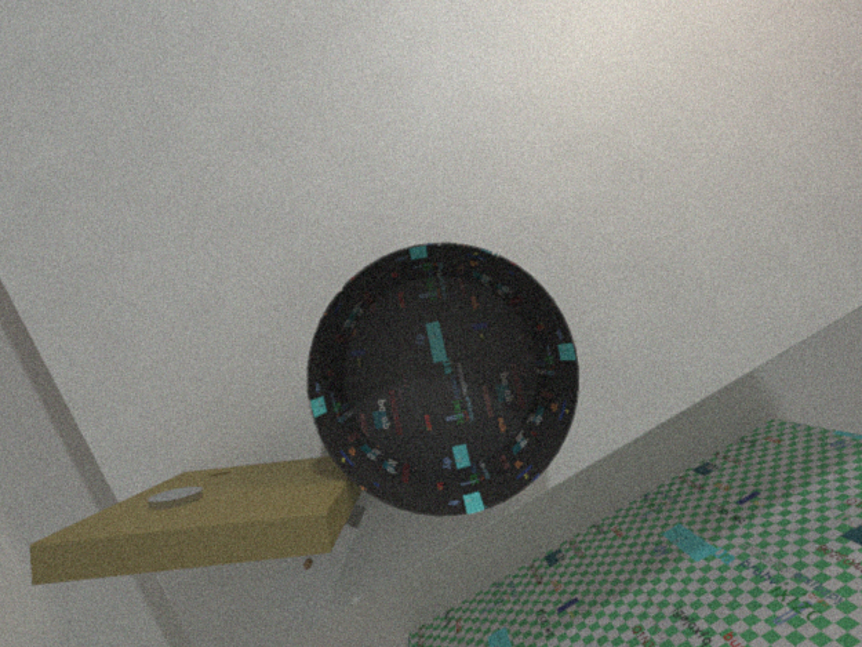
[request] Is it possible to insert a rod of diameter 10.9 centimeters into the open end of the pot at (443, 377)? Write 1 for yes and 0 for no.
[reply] 1
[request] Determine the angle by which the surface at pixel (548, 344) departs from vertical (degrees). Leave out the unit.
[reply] 4
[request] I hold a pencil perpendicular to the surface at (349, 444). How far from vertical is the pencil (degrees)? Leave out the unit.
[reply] 86
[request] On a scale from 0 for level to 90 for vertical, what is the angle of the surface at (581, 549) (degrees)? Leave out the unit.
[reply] 90
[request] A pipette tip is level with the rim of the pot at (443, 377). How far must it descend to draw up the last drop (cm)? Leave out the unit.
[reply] 10.9
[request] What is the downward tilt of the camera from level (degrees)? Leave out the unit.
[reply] 86
